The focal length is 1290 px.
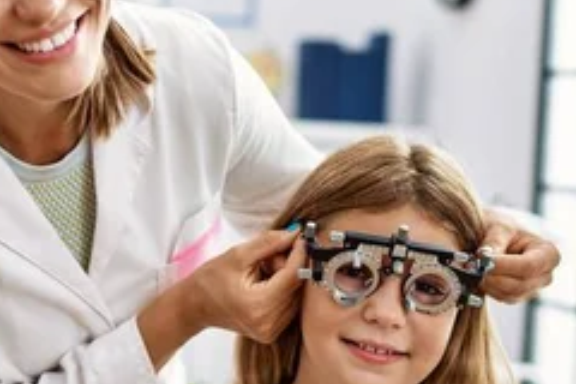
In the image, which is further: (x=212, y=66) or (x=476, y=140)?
(x=476, y=140)

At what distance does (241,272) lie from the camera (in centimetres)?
133

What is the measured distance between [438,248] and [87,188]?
16.5 inches

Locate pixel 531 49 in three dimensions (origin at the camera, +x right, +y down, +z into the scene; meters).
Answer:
(0.66, -0.39, 3.51)

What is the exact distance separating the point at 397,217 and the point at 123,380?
1.13 feet

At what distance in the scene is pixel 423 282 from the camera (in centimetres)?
136

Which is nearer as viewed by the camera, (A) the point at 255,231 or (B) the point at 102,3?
(B) the point at 102,3

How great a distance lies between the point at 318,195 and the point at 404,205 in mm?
101

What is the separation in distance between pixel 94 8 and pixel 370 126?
108 inches

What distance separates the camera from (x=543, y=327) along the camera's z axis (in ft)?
11.7

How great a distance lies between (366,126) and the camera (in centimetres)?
398

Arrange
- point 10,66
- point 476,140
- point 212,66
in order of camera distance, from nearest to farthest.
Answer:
point 10,66
point 212,66
point 476,140

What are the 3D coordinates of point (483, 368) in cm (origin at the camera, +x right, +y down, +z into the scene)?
(23, 21, 152)

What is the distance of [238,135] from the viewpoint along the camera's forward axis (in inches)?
61.5

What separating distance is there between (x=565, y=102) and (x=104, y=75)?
86.1 inches

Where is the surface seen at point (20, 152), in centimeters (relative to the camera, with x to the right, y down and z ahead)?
(-30, -4, 147)

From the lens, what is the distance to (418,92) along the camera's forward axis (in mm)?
4211

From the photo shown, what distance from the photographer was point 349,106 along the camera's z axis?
4029mm

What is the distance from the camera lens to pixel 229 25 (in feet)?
13.6

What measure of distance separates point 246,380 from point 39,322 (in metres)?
0.26

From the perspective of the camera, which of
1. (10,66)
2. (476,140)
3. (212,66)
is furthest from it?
(476,140)

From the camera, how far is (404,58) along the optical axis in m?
4.29
